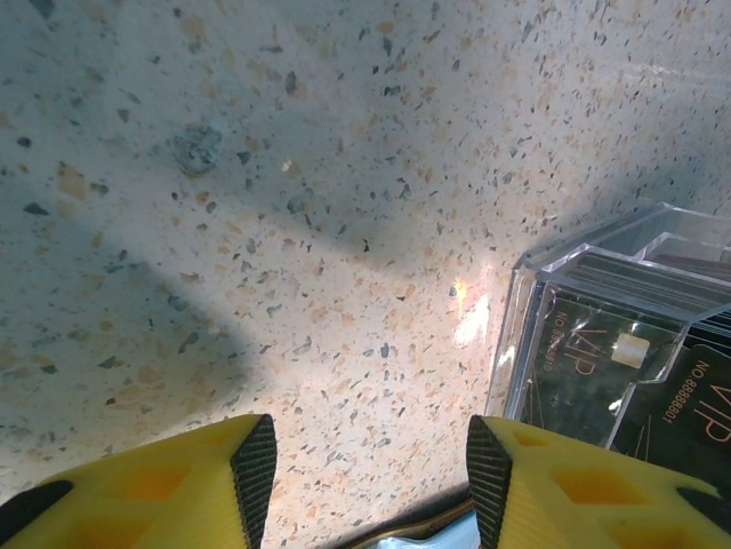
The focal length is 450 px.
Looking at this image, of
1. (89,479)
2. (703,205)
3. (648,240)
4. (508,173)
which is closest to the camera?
(89,479)

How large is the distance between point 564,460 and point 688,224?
203 mm

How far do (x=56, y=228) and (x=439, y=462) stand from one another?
0.152 meters

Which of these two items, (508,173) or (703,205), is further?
(703,205)

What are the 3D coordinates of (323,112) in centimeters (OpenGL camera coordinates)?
(-0.8, 3.0, -8.3)

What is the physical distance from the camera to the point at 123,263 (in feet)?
0.241

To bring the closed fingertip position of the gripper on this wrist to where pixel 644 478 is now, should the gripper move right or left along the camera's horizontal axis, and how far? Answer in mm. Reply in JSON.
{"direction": "right", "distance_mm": 39}

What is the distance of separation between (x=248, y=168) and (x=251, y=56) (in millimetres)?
18

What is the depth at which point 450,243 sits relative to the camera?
0.119 meters

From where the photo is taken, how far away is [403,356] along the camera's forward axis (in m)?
0.129

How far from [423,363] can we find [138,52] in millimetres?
106

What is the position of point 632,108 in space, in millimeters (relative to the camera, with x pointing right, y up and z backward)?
(87, 54, -144)

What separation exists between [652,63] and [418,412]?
0.134m

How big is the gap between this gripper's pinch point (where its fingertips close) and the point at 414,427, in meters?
0.061

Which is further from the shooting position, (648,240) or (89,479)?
(648,240)

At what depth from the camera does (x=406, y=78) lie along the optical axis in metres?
0.090

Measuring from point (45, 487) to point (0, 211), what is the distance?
1.53 inches

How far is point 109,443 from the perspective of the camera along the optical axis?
0.282 feet

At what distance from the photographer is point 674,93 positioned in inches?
6.11

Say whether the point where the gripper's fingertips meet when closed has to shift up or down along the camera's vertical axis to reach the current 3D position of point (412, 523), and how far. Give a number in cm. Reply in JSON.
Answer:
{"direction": "down", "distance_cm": 6.4}

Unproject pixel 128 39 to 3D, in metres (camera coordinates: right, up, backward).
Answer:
(-0.033, 0.033, -0.061)

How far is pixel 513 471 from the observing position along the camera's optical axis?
68mm

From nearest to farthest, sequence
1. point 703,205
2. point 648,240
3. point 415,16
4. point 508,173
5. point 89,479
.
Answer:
1. point 89,479
2. point 415,16
3. point 508,173
4. point 648,240
5. point 703,205

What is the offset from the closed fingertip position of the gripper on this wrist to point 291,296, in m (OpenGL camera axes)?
(-0.017, 0.029, -0.004)

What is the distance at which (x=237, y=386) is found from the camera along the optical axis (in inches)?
3.87

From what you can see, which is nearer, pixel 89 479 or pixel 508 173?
pixel 89 479

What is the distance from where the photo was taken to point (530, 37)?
0.343 ft
